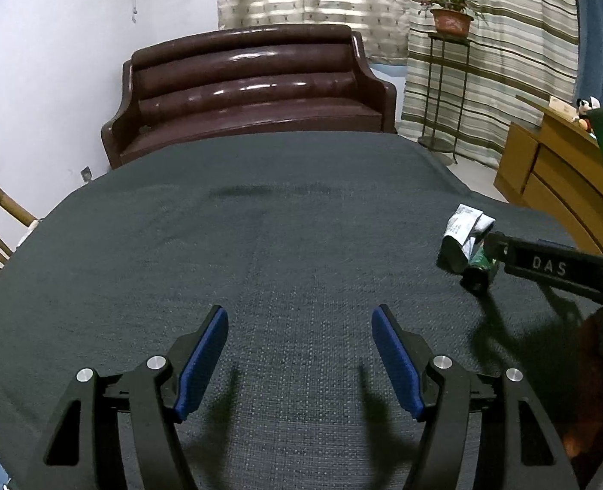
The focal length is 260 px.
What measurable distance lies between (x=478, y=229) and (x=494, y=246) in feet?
0.19

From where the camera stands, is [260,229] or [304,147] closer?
[260,229]

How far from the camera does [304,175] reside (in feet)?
1.07

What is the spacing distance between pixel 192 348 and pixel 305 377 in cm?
7.6

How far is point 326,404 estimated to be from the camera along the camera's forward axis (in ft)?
0.40

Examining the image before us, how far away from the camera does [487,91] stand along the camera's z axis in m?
1.30

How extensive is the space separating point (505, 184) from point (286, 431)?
1.81 meters

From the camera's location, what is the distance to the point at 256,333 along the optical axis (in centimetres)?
15.7

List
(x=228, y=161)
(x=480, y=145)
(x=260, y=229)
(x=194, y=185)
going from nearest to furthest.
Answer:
1. (x=260, y=229)
2. (x=194, y=185)
3. (x=228, y=161)
4. (x=480, y=145)

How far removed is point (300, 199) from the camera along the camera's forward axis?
0.856 feet

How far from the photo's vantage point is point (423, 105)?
5.541 feet

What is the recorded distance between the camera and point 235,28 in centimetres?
142.8

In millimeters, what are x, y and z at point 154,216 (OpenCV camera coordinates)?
(-157, -30, 252)

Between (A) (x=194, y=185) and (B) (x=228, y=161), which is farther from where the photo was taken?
(B) (x=228, y=161)

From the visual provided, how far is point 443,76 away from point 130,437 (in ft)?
7.18

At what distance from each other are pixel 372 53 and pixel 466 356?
7.402 ft

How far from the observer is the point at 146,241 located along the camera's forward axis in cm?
22.4

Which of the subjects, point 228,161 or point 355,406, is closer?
point 355,406

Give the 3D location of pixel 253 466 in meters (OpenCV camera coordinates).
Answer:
(-0.024, 0.110, 0.096)

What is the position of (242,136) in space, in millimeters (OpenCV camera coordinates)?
(-108, -198, 448)

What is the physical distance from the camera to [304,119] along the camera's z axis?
1.42 m

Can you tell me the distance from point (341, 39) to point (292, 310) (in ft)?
7.03

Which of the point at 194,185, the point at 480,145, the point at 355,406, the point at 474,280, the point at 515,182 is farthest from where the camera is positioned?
the point at 480,145
